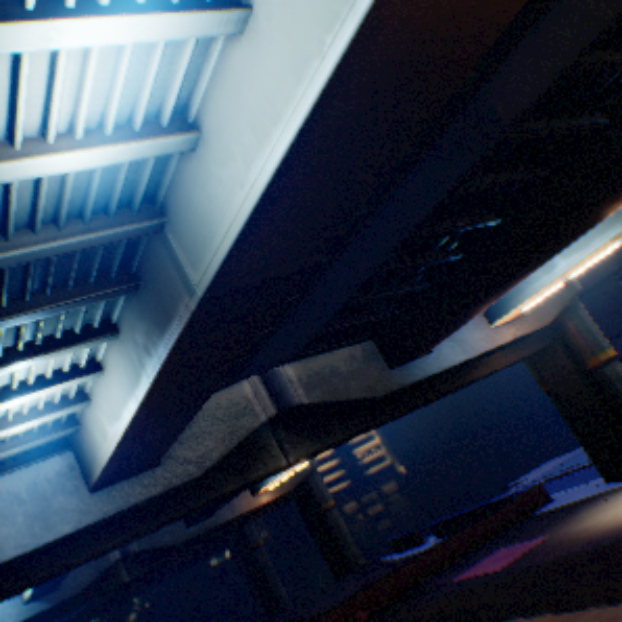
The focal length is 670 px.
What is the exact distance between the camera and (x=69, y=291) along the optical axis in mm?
10248

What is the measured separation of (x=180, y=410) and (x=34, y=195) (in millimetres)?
7408

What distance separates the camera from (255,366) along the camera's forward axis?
24091 mm

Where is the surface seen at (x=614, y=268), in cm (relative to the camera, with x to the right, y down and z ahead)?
(1642, -222, 3974)

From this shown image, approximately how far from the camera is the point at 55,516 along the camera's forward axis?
1656cm

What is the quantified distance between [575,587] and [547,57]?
12.4m

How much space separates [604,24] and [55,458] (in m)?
15.6

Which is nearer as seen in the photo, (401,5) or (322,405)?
(401,5)

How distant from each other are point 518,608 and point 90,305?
1361 cm

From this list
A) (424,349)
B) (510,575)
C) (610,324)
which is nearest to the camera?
(510,575)

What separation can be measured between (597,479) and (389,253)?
75.1 feet

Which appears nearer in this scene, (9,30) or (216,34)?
(9,30)

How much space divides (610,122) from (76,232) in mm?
12489

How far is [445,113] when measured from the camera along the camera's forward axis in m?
12.0

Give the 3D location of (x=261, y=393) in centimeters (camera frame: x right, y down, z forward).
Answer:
(-169, 268, 2114)

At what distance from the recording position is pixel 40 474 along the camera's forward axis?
16.9 metres

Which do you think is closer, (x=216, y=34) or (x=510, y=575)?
(x=216, y=34)

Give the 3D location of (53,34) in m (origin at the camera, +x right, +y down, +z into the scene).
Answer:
(-2.26, -2.39, 5.67)

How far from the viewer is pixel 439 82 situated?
7436mm

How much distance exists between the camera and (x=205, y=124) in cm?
801

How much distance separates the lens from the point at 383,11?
5821 mm

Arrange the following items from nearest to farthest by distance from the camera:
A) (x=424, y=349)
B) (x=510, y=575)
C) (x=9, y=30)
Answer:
(x=9, y=30), (x=510, y=575), (x=424, y=349)

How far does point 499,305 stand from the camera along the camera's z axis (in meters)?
26.4
